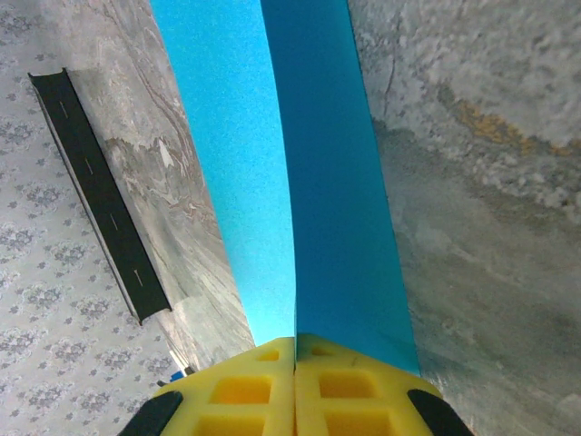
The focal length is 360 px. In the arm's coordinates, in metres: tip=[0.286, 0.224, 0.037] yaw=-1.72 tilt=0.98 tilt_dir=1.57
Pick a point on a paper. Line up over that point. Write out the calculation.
Paper: at (272, 136)
Where the gripper would land: (360, 313)
Offset right in the image ≈ -0.026 m
Offset up in the image ≈ 0.050 m
Image right, in the arm's axes = (cos(yaw), sin(yaw)) = (cos(-1.72), sin(-1.72)) = (-0.149, -0.989)
Image up, in the arm's axes = (-sin(yaw), cos(yaw)) = (0.989, -0.149)
Move = offset right × image right + offset up × image up = -0.026 × (-0.149, -0.989) + 0.050 × (0.989, -0.149) = (0.053, 0.018) m
Goal = tip + move = (0.286, 0.224) + (0.053, 0.018) = (0.339, 0.242) m
Length of the move = √(0.053² + 0.018²) = 0.056 m
Lined up before the move (within 0.02 m)? 0.056 ≥ 0.02, so no
